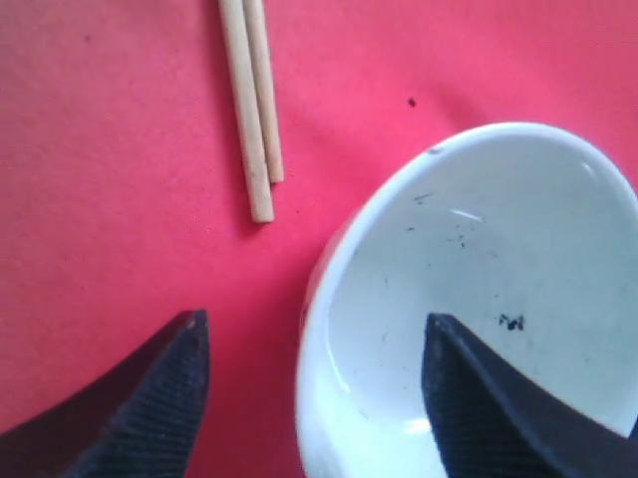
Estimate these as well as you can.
The Euclidean distance from point 637,190 to the pale green bowl near 498,250 measures 9.3 cm.
As far as I can tell, the pale green bowl near 498,250 is 18.5 cm from the camera.
Point 220,128 lies at roughly 14.9 cm from the camera.
The distance from the camera to point 137,329 is 14.6 cm.
Between point 204,356 and point 234,261, the one more in the foreground is point 204,356.
The estimated depth of point 637,190 from the camera is 22.9 cm.
